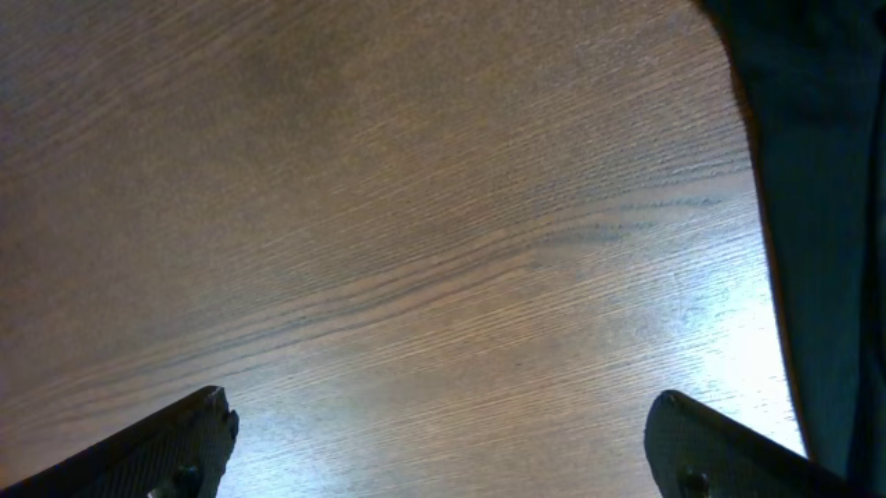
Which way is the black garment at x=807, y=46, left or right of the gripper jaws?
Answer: From the hand's current position, the black garment at x=807, y=46 is to the right.
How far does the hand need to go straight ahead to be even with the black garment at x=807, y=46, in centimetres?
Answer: To be level with the black garment at x=807, y=46, the gripper must still advance 14.5 centimetres.
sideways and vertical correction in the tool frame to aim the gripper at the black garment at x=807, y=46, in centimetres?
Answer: The sideways and vertical offset from the gripper's axis to the black garment at x=807, y=46 is 16.2 centimetres right and 7.0 centimetres up.
